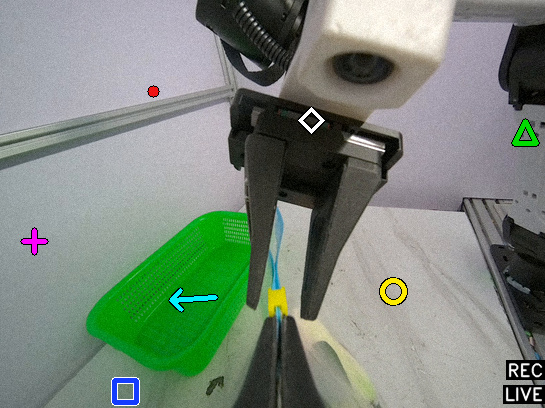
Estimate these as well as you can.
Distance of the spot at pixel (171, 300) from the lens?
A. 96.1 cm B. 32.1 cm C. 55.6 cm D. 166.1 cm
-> C
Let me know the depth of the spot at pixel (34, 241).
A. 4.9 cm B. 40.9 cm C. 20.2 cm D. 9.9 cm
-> B
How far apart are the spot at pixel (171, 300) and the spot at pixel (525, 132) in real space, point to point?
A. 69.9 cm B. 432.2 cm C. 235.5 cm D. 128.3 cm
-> A
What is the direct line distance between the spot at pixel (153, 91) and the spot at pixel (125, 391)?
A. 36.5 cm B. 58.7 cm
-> B
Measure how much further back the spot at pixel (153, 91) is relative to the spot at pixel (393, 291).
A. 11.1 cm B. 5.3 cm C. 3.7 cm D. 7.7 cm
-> A
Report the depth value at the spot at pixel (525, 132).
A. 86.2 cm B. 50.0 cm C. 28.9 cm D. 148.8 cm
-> C
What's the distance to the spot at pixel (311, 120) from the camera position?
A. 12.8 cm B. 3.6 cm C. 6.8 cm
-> A
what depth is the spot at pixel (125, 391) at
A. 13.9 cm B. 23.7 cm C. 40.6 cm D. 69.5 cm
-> C
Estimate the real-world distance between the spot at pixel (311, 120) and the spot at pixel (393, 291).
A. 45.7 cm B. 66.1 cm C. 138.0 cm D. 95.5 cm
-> A
